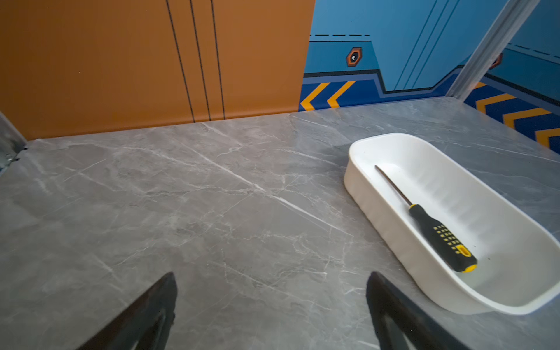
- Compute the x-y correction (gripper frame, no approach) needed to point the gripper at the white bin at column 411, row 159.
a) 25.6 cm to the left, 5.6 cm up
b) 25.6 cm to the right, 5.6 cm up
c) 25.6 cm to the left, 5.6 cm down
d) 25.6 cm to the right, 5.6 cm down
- d)
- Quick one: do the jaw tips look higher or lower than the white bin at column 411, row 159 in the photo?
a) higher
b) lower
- b)
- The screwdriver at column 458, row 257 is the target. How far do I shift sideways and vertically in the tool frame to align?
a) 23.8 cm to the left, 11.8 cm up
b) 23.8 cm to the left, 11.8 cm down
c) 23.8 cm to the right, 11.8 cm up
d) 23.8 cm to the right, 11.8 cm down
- d)
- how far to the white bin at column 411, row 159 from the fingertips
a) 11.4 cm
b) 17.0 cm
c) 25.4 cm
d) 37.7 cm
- d)
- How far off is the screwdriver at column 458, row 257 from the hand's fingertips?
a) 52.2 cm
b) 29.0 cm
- b)
